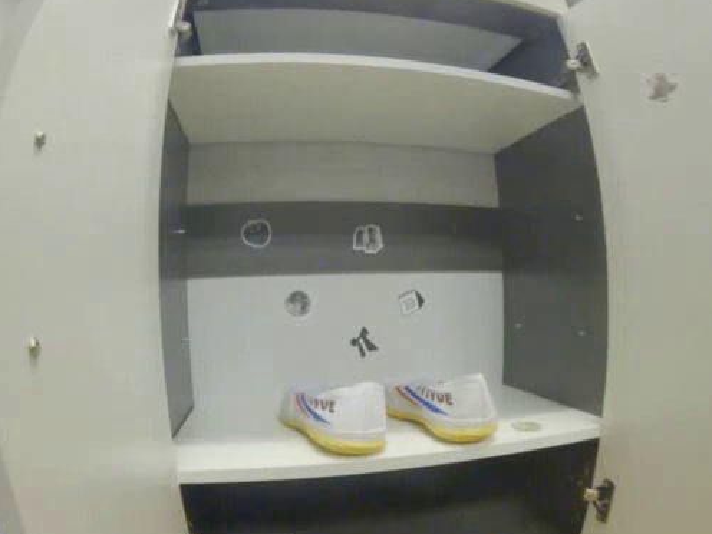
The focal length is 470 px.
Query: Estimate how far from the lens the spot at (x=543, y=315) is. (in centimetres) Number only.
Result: 57.7
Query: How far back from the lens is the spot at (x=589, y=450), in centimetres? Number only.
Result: 45.1
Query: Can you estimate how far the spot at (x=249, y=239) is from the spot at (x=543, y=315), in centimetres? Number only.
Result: 41.1
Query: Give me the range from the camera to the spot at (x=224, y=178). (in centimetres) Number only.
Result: 60.2
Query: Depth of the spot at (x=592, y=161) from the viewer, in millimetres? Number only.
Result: 475
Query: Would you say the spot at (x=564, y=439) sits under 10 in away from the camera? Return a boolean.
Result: False
